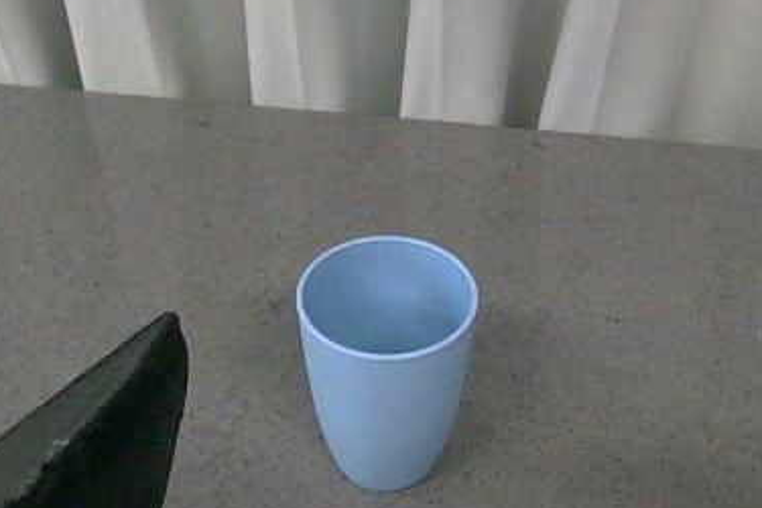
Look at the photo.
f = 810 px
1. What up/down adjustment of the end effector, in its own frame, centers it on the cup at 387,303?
181 millimeters down
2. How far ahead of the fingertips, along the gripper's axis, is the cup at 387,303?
approximately 232 millimeters
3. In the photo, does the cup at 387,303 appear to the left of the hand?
yes
